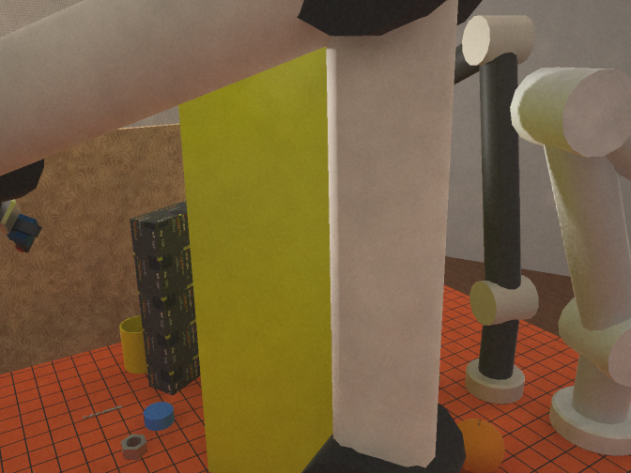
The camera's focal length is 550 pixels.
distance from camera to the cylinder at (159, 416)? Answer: About 807 millimetres
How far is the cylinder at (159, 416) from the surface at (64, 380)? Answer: About 236 millimetres
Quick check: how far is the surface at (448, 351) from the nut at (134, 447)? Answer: About 574 millimetres
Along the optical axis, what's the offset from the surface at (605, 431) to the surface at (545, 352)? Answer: About 264 millimetres
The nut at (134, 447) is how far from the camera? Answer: About 747 millimetres
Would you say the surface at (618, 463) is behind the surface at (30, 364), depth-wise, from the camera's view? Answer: No
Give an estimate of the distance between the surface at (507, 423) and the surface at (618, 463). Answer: About 145 millimetres
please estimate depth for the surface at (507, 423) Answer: About 828 millimetres
